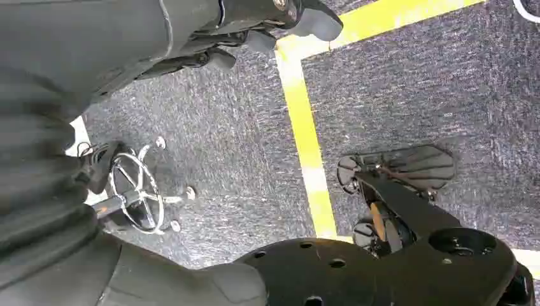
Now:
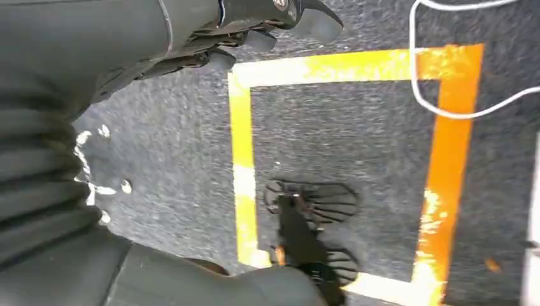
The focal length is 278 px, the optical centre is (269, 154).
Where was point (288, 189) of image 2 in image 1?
[364, 162]
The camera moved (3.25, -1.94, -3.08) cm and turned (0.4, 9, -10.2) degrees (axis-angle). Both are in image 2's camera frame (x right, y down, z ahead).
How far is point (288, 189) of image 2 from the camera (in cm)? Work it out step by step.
In image 1: (364, 162)
Lens distortion: small
Without the rotation = (364, 162) rotated by (-0.4, -9, 10.2) degrees = (315, 176)
Parallax in x = 315 - 288 = 27 px
Pixels from centre = 315 - 269 = 46 px
Depth = (focal length · move right - pixels from centre · move ahead) / parallax = (278 · 3.25 - 46 · (-3.08)) / 27 = (903.5 - (-141.68)) / 27 = 1045.18 / 27 = 38.7 cm
